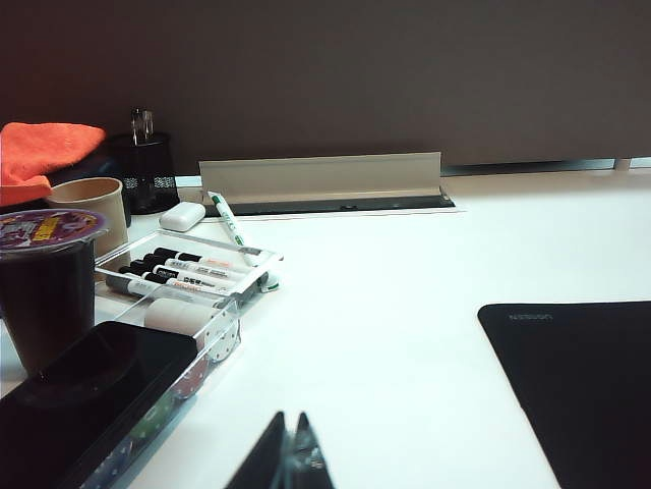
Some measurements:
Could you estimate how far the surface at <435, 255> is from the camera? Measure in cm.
50.8 centimetres
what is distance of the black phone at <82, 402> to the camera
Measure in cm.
24.1 centimetres
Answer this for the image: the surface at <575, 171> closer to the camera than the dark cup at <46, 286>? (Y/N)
N
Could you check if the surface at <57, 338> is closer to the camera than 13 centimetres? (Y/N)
N
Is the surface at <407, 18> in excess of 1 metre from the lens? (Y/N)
N
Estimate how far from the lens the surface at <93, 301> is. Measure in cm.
34.2 centimetres
